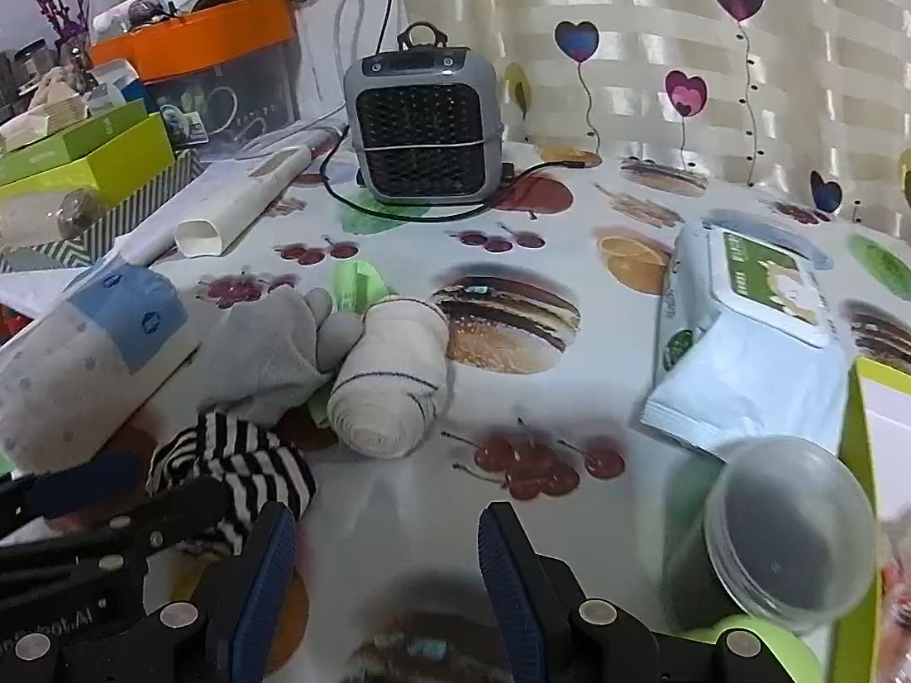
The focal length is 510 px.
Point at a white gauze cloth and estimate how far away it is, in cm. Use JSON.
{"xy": [392, 388], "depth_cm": 21.1}
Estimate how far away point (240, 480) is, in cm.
20.8
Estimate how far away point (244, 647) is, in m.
0.070
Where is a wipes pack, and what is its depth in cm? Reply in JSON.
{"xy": [750, 358], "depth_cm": 17.0}
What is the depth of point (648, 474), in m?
0.207
